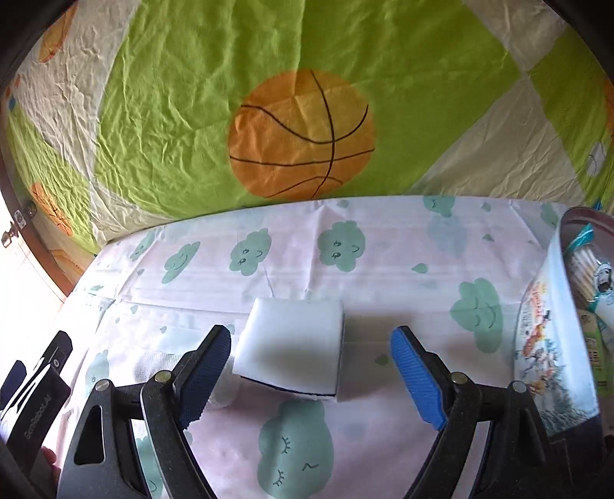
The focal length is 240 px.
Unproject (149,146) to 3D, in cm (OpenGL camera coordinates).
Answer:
(-18.1, 13.4, -19.6)

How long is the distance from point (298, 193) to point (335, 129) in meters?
0.087

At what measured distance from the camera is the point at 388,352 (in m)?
0.133

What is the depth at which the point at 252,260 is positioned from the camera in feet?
0.726

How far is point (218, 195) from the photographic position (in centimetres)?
25.7

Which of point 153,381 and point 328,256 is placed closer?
point 153,381

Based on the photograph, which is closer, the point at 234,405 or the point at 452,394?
the point at 452,394

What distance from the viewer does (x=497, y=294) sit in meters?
0.139

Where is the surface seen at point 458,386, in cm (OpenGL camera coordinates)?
(5.3, -4.4, -6.3)

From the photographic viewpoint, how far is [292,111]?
175 mm

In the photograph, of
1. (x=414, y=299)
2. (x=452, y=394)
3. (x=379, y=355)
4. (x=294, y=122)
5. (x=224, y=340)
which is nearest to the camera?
(x=452, y=394)

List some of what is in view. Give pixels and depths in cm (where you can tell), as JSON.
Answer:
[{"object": "cloud-print tabletop", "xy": [384, 269], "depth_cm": 18.3}, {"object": "picture-covered bin", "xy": [545, 346]}, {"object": "white sponge", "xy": [292, 346], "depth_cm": 12.0}]

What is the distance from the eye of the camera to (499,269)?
0.503 ft

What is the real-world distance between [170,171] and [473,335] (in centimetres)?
32.7

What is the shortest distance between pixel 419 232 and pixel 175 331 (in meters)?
0.238

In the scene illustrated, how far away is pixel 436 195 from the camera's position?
236mm

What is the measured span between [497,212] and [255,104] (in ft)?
0.911

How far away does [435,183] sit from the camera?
0.234 m
